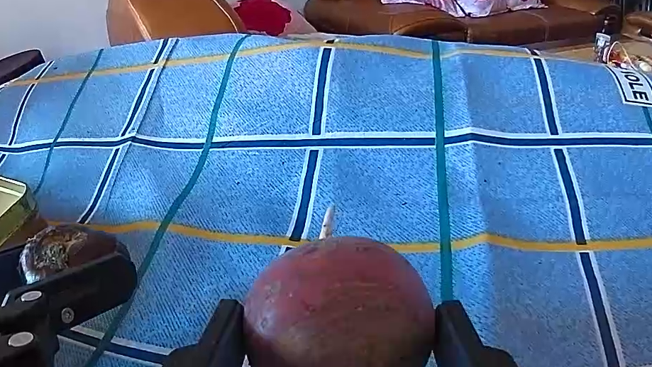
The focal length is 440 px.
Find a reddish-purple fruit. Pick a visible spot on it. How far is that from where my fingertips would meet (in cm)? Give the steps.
Where the fingertips would meet: pixel (340, 317), depth ≈ 12.9 cm
Reddish-purple fruit: pixel (338, 315), depth ≈ 9.5 cm
Forward = object depth - fingertip depth = 9.5 - 12.9 = -3.4 cm
Right of the fingertips ≈ -0.1 cm
Down from the fingertips ≈ -1.0 cm
Total distance = √(forward² + right² + down²) = √((-3.4)² + (-0.1)² + (-1.0)²) = 3.5 cm
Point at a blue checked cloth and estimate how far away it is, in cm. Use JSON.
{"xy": [211, 152], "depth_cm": 28.5}
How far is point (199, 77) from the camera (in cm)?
31.7
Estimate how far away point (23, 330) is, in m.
0.091
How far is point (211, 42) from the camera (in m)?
0.334
